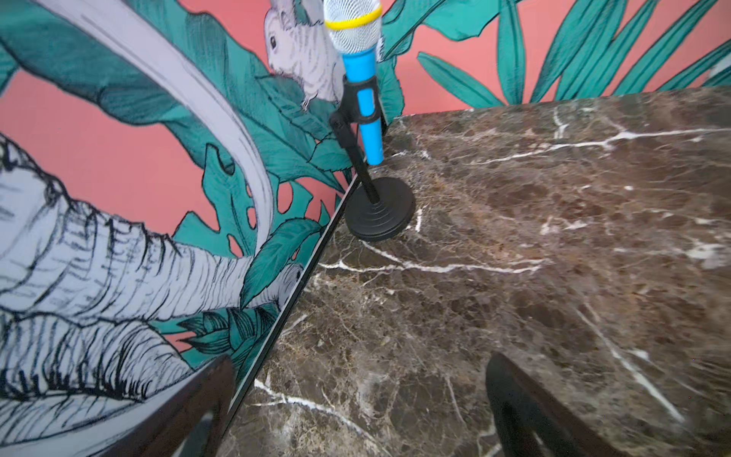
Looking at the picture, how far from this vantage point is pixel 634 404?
0.193m

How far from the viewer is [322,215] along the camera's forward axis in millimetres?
477

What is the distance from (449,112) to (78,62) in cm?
49.2

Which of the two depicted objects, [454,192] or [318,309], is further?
[454,192]

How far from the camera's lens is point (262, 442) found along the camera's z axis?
27.4cm

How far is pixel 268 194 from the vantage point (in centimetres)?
37.0

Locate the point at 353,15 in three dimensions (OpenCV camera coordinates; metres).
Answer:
(-0.005, -0.160, 0.212)

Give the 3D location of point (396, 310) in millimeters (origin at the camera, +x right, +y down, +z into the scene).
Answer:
(45, 98, 304)

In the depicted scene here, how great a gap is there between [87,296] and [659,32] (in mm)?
678

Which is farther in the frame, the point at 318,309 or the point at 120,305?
the point at 318,309

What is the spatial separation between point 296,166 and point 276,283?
176 mm

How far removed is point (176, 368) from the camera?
295 mm

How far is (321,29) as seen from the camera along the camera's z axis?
0.426m

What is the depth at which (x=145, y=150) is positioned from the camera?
0.248 metres

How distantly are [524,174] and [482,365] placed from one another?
0.785ft

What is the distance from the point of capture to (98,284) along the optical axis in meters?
0.230
